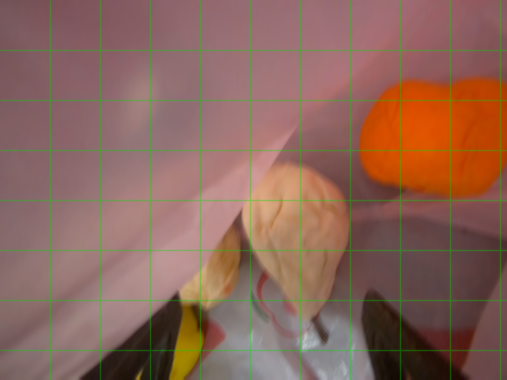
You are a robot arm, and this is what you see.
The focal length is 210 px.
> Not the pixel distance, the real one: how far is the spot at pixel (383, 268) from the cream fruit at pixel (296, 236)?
Roughly 6.5 centimeters in a straight line.
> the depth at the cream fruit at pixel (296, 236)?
11.4 centimeters from the camera.
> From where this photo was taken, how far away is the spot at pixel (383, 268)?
It's about 13.1 centimeters away.
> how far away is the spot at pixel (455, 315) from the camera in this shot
Close to 10.8 centimeters.
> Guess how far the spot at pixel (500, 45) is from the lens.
Somewhere near 12.7 centimeters.
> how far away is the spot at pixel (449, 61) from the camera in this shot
It's about 14.1 centimeters away.
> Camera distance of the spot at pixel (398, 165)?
Looks like 10.4 centimeters.
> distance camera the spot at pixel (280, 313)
15.6 centimeters from the camera.
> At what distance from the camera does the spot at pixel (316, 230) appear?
Its depth is about 11.2 centimeters.
